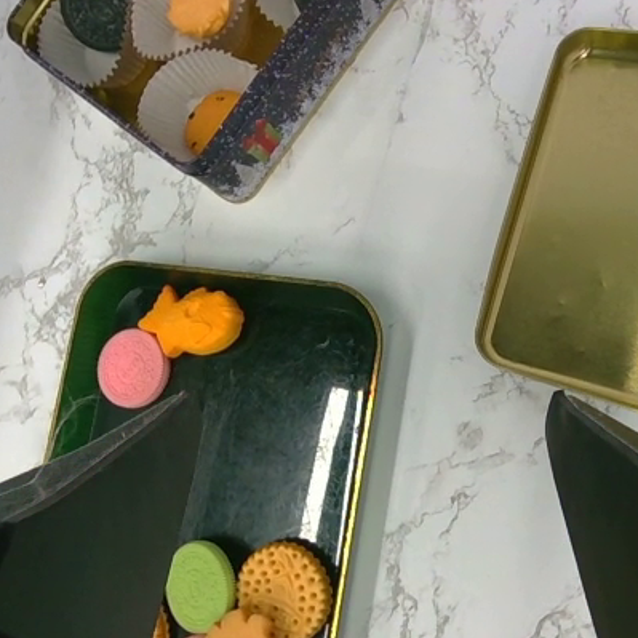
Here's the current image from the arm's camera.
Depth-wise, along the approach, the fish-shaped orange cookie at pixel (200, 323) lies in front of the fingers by 13.4 centimetres.
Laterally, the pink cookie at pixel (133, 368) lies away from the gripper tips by 13.4 centimetres to the left.
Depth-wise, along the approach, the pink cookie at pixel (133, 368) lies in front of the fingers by 12.8 centimetres.
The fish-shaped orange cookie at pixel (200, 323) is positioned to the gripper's left.
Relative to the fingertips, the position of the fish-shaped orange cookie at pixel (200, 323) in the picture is higher.
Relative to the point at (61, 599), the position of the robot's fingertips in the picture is higher.
